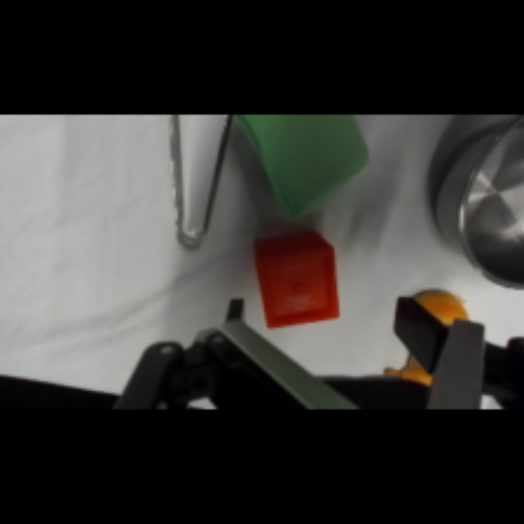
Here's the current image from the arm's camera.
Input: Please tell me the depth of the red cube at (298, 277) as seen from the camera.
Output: approximately 20.4 cm
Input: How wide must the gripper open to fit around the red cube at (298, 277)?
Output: approximately 5.2 cm
